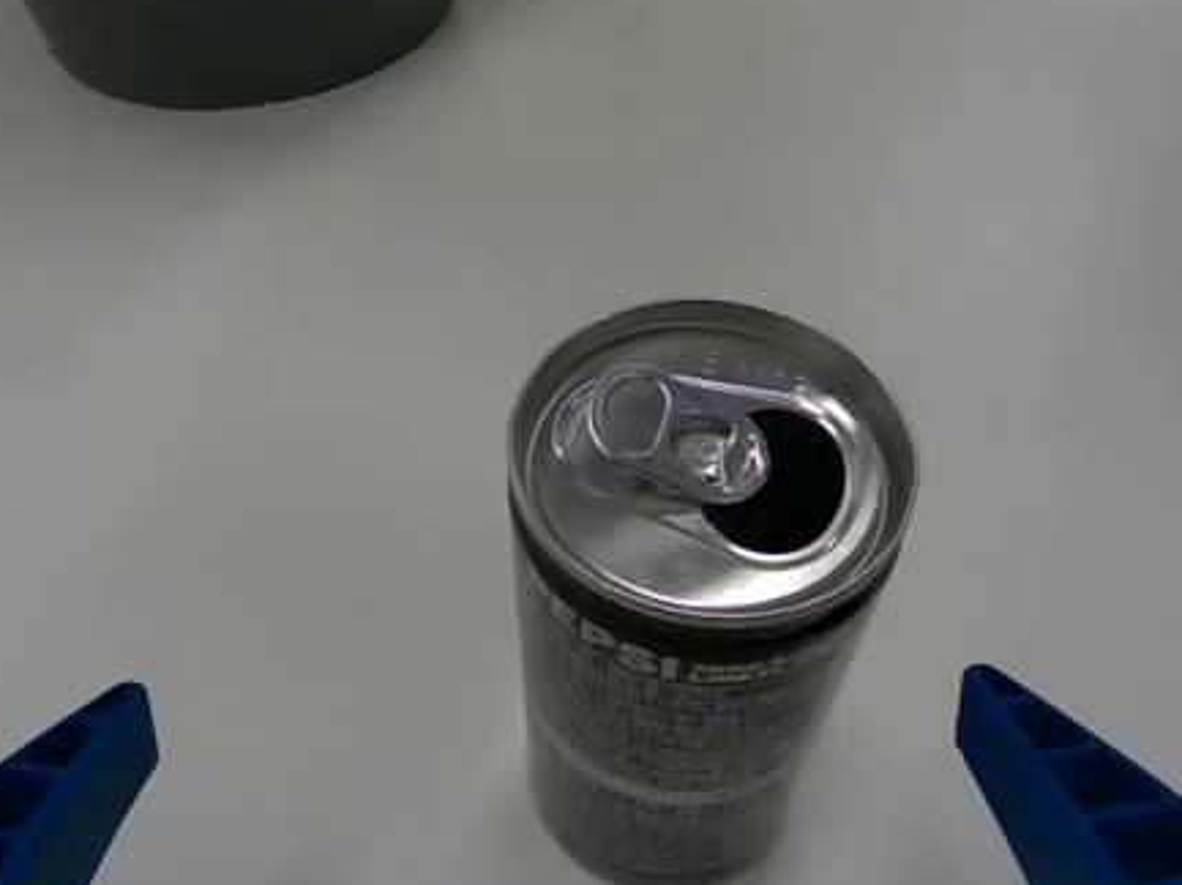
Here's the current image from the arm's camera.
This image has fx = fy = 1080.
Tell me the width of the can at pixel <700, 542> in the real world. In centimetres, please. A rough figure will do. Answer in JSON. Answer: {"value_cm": 5}
